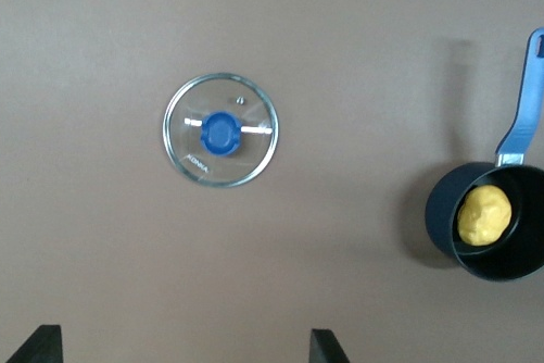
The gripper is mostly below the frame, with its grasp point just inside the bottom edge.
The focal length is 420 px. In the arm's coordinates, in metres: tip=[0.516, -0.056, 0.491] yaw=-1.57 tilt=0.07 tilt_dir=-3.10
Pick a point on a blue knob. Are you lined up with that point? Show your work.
Blue knob: at (220, 137)
Spot straight below the gripper: (205, 184)
Offset right in the image ~ 0.024 m
Offset up in the image ~ 0.073 m
Image right, in the arm's axes = (cos(yaw), sin(yaw)) = (cos(-1.57), sin(-1.57)) = (0.001, -1.000)
Image up, in the arm's axes = (-sin(yaw), cos(yaw)) = (1.000, 0.001)
Move = offset right * image right + offset up * image up = 0.024 * (0.001, -1.000) + 0.073 * (1.000, 0.001) = (0.073, -0.024) m
Target = tip + move = (0.516, -0.056) + (0.073, -0.024) = (0.589, -0.080) m
Length of the move = sqrt(0.073**2 + (-0.024)**2) = 0.077 m
Lined up (within 0.02 m)? 0.077 >= 0.02, so no
